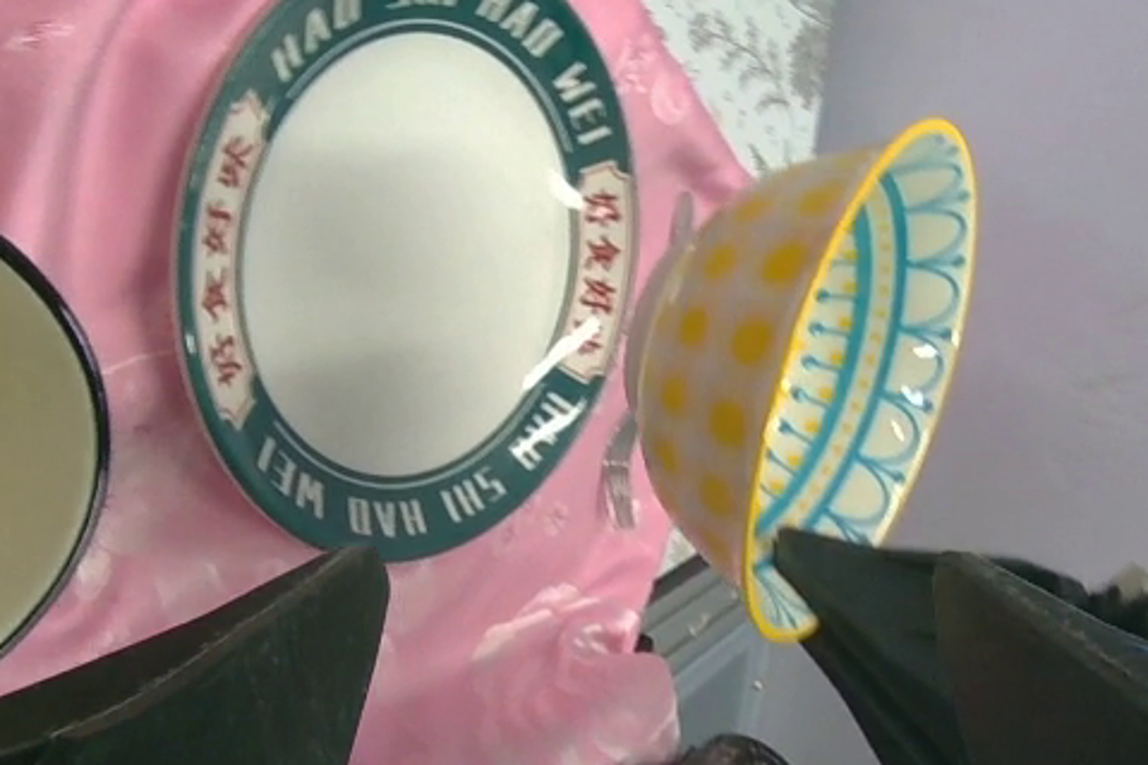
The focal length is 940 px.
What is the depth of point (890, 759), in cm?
23.7
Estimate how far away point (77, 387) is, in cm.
15.6
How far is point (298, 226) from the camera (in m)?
0.272
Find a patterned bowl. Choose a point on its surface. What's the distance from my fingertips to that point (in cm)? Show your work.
Where the fingertips would meet: at (655, 573), depth ≈ 14.9 cm
Patterned bowl: at (765, 440), depth ≈ 17.0 cm
Forward = object depth - fingertip depth = 17.0 - 14.9 = 2.1 cm
Right of the fingertips ≈ 2.0 cm
Down from the fingertips ≈ -2.2 cm
Straight-line distance = sqrt(forward^2 + right^2 + down^2) = sqrt(2.1^2 + 2.0^2 + (-2.2)^2) = 3.6 cm
